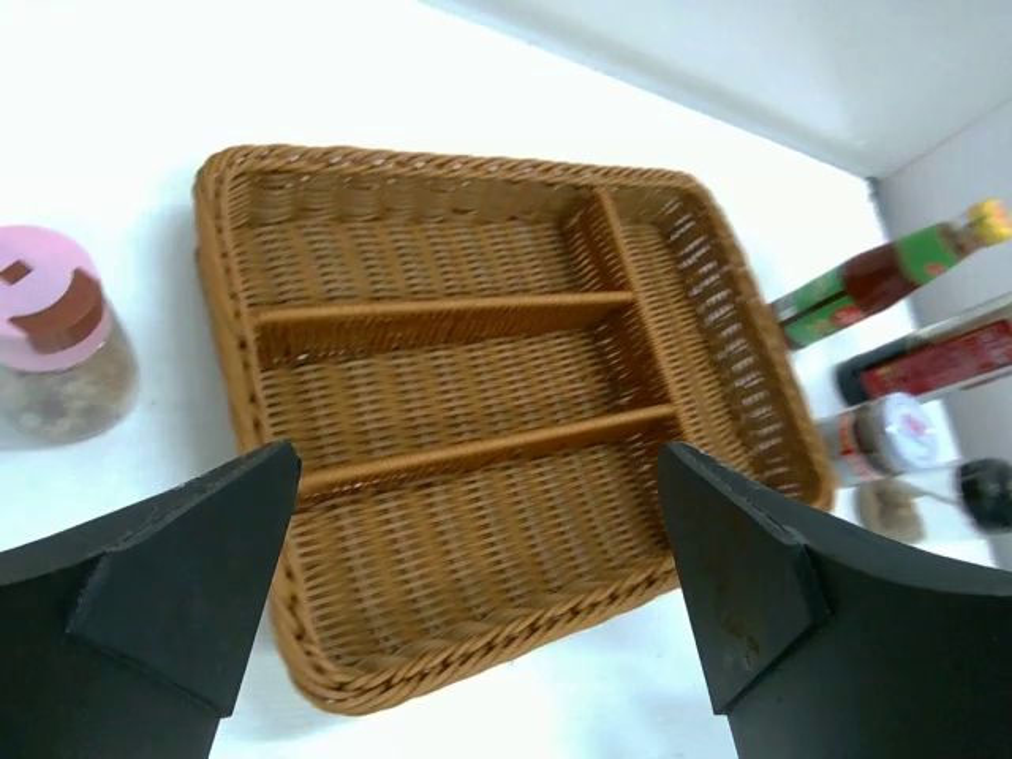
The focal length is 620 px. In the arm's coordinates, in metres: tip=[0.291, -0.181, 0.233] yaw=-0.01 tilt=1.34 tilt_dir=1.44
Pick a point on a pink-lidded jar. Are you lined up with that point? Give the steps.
Pink-lidded jar: pixel (57, 334)
Going straight down, the gripper lands at: (302, 571)
Offset right in the image: about -0.115 m
Offset up in the image: about 0.065 m
Image right, in the arm's axes = (cos(yaw), sin(yaw)) = (cos(-0.01), sin(-0.01)) = (1.000, -0.010)
Image up, in the arm's axes = (-sin(yaw), cos(yaw)) = (0.010, 1.000)
Move = offset right * image right + offset up * image up = -0.115 * (1.000, -0.010) + 0.065 * (0.010, 1.000) = (-0.114, 0.066) m
New position = tip + move = (0.291, -0.181) + (-0.114, 0.066) = (0.177, -0.115) m
Distance to move = sqrt((-0.114)^2 + 0.066^2) = 0.132 m
Lined up (within 0.02 m)? 0.132 >= 0.02, so no
